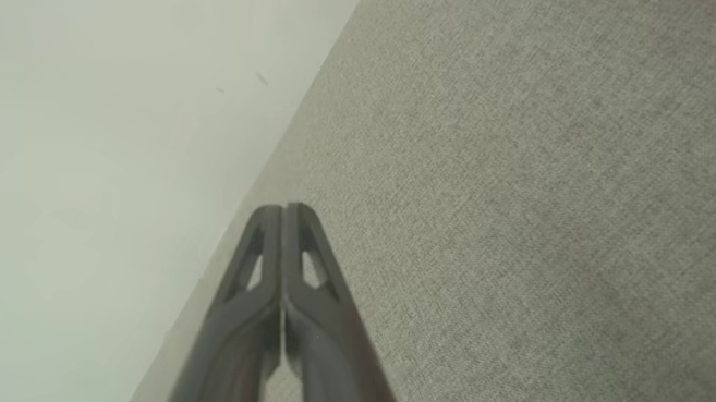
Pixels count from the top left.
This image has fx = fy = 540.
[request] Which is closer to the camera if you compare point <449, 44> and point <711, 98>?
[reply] point <711, 98>
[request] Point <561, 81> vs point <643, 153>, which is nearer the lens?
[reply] point <643, 153>
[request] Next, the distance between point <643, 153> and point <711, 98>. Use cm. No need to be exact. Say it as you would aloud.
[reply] two centimetres
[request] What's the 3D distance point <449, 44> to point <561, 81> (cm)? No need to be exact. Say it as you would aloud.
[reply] nine centimetres
